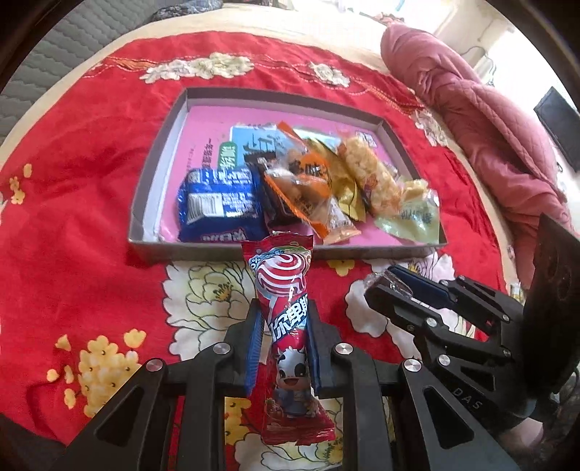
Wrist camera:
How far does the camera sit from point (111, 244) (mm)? Close to 142 millimeters.
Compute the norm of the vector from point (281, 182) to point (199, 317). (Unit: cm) Just about 11.0 centimeters.
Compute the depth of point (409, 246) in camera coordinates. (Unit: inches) Looks like 7.3 inches.
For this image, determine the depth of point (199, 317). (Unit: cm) Estimated at 14.7 centimeters.
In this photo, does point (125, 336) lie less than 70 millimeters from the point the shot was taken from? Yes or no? no
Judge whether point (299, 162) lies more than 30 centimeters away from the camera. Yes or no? no
